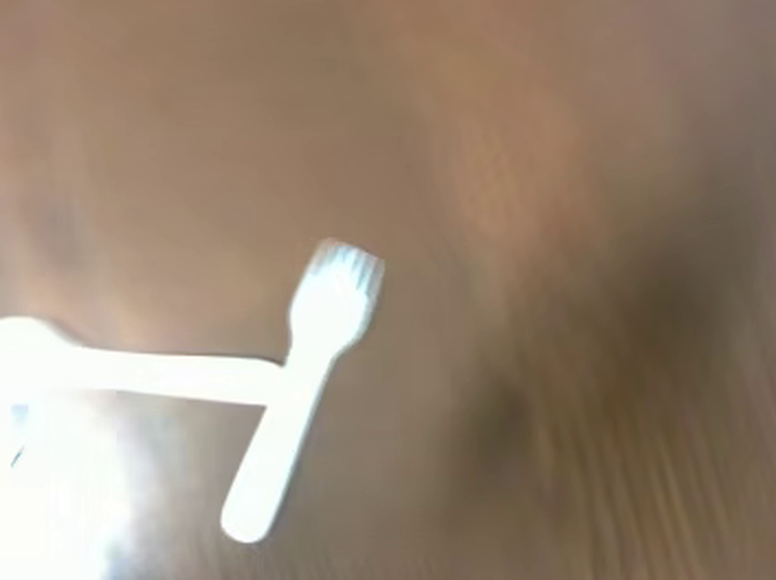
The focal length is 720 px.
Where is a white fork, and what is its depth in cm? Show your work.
Location: (335, 299)
Edges: (254, 541), (352, 247)
Size in pixels = √((352 − 254)² + (541 − 247)²) = 310 px
Actual size ≈ 15.9 cm
Distance = focal length × actual size ÷ size in pixels = 720 × 15.9 ÷ 310 = 36.9 cm
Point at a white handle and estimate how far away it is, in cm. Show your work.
Location: (271, 458)
Edges: (239, 538), (311, 356)
Size in pixels = √((311 − 239)² + (538 − 356)²) = 196 px
Actual size ≈ 9.9 cm
Distance = focal length × actual size ÷ size in pixels = 720 × 9.9 ÷ 196 = 36.4 cm
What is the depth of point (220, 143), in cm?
36.7
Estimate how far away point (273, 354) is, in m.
0.368
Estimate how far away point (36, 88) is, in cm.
35.8
